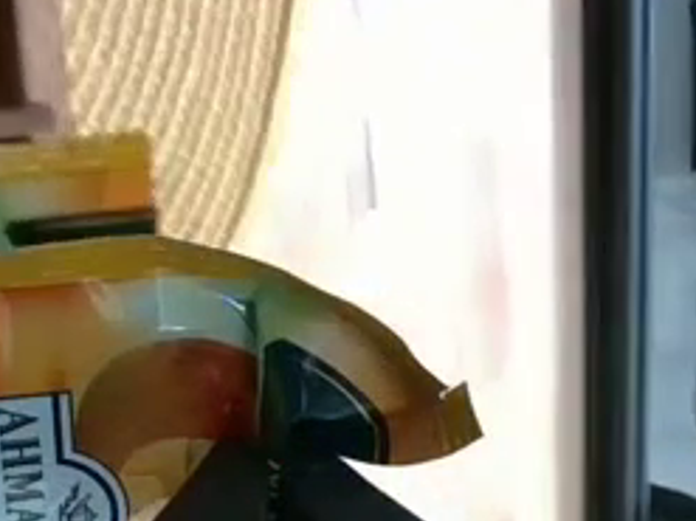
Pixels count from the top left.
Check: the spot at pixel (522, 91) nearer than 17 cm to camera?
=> no
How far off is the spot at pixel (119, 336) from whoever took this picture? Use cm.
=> 10.4 cm
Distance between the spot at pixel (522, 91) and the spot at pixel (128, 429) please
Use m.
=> 0.267 m
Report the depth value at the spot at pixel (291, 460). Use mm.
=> 99 mm
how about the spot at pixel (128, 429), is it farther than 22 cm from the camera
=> no
